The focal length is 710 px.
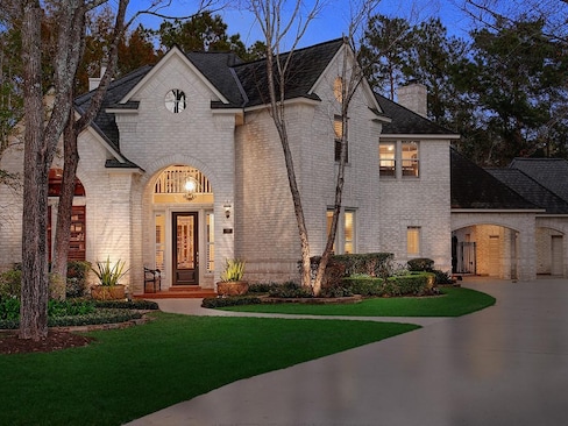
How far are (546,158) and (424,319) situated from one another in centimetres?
2539

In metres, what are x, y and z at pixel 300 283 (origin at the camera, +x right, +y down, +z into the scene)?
(0.52, 2.16, 21.77)

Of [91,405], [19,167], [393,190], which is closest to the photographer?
[91,405]

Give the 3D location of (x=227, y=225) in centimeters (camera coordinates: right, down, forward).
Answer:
(-175, 38, 2208)

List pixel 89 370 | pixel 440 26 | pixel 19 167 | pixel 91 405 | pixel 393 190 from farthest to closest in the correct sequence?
pixel 440 26 → pixel 393 190 → pixel 19 167 → pixel 89 370 → pixel 91 405

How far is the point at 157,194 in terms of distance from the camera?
2324 cm

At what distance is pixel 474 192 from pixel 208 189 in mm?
12324

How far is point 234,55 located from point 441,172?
30.4ft

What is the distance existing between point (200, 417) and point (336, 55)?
716 inches

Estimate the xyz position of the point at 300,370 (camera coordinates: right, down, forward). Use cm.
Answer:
(21, 198, 892)

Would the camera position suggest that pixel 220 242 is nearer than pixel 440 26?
Yes

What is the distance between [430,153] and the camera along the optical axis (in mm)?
27760

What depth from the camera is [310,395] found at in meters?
7.55

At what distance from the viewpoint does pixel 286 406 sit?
277 inches

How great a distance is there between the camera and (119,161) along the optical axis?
2111cm

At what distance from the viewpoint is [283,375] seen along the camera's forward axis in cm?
859

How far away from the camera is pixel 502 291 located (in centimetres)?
2326

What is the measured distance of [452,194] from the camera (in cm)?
2971

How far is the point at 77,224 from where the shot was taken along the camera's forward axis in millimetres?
21704

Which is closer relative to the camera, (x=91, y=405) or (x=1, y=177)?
(x=91, y=405)

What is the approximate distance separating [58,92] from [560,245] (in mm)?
27887

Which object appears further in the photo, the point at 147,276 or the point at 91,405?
the point at 147,276

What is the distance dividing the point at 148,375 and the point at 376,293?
12457 mm
